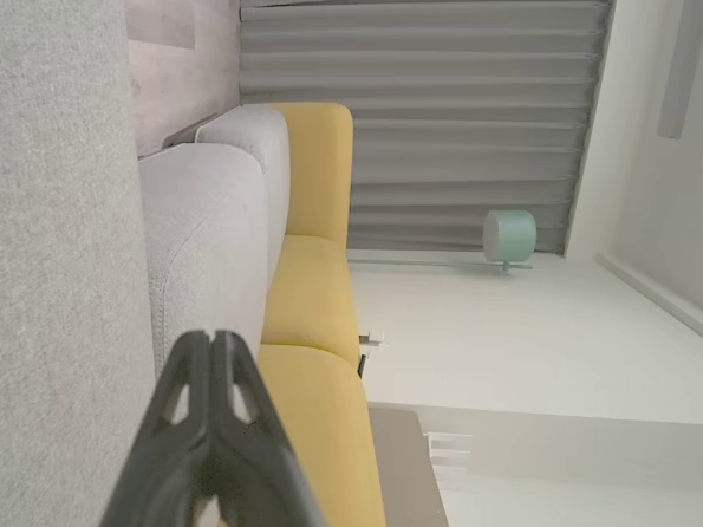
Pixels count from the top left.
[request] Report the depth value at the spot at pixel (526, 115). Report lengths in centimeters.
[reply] That's 371.6cm.
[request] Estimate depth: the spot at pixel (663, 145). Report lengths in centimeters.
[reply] About 354.1cm.
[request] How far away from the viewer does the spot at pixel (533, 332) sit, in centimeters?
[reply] Its depth is about 279.5cm.
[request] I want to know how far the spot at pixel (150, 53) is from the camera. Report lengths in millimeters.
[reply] Approximately 1598mm.
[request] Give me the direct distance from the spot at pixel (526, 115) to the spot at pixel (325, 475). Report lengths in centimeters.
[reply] They're about 300.1cm apart.
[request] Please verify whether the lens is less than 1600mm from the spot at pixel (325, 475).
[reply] Yes.
